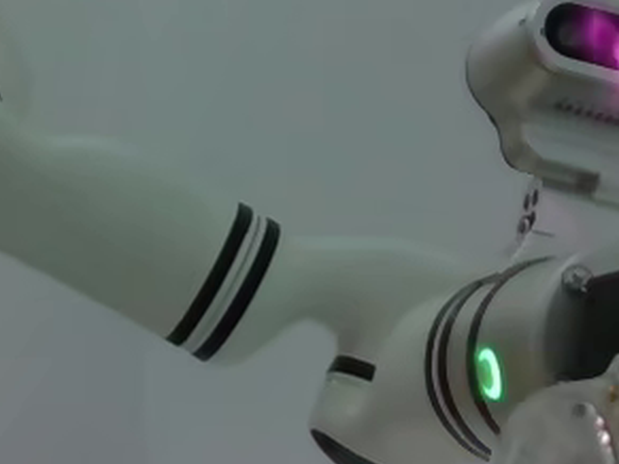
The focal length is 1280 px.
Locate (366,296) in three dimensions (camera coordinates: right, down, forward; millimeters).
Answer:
(22, 24, 492)

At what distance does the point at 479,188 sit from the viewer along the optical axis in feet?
2.321

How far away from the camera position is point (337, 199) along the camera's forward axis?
0.713 metres

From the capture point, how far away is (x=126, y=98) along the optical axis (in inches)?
27.96

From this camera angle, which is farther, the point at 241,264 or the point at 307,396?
the point at 307,396

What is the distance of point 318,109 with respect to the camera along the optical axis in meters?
0.706

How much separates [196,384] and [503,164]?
0.213m

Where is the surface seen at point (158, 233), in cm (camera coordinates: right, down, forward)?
(-5.5, 0.1, 46.6)

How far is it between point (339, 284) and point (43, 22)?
0.981ft

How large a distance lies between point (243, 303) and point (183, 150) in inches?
9.63

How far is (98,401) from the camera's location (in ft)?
2.456

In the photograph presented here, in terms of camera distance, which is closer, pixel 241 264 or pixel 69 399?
pixel 241 264

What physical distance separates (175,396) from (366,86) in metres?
0.210

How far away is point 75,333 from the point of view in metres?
0.742

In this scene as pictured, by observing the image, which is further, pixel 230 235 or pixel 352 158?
pixel 352 158

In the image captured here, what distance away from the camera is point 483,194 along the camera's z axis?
0.708 m

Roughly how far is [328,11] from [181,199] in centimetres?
25.4

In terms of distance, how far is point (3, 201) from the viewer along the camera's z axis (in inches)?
17.27

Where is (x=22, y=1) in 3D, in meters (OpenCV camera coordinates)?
(-0.160, -0.129, 0.705)

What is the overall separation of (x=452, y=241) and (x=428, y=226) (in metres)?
0.015

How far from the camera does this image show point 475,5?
0.693 metres
